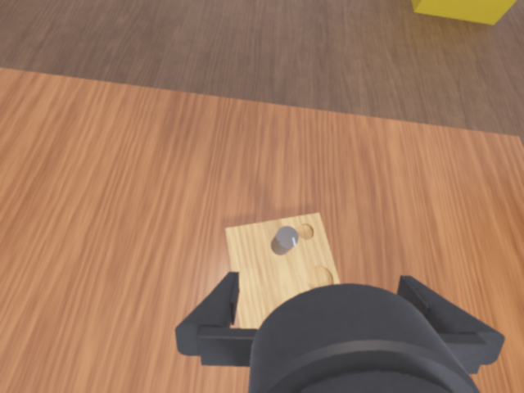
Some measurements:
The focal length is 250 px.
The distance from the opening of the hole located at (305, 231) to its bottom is 7 millimeters.
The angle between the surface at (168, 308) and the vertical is 90 deg.
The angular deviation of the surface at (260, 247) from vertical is 90 deg.
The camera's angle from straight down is 23 deg.
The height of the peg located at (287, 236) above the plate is 42 millimeters.
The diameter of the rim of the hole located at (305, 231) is 19 millimeters.
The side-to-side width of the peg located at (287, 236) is 21 millimeters.
